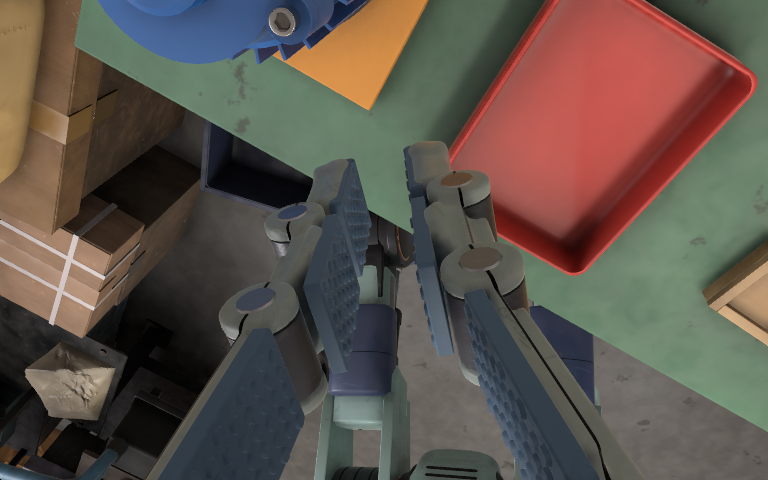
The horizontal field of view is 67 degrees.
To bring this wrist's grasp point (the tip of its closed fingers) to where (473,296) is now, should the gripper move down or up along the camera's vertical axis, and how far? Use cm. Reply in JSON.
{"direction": "down", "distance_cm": 1.8}

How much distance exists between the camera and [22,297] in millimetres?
1142

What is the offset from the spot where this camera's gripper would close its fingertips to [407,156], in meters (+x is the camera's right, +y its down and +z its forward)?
(0.006, -0.017, 0.003)

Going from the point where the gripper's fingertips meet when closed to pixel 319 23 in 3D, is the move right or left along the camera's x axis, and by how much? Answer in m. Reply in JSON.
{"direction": "left", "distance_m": 0.024}

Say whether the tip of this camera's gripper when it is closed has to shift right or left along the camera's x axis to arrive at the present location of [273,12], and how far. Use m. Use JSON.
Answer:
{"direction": "left", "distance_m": 0.038}

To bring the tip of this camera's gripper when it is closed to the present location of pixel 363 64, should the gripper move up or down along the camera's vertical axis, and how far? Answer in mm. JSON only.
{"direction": "up", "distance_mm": 102}

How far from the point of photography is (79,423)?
4.541 ft

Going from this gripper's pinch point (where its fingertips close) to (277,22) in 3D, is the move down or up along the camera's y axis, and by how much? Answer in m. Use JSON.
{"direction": "up", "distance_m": 0.068}

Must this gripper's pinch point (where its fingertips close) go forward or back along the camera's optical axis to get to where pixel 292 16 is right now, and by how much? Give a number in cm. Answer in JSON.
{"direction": "forward", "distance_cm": 2.9}

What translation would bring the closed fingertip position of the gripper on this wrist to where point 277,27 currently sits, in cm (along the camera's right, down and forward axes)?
(-3.8, -6.6, 3.3)

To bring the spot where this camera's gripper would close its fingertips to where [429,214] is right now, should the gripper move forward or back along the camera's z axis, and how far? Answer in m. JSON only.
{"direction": "back", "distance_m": 0.036}

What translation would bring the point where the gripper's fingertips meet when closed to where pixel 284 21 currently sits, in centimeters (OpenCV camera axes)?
(-3.5, -6.9, 3.4)

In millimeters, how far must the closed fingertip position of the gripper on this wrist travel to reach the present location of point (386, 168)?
254

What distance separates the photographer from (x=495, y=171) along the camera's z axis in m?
0.401

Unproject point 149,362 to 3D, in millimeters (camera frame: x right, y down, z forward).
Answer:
(-657, 343, 1634)

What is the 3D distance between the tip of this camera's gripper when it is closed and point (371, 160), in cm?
25.4

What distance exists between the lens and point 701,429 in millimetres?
1532
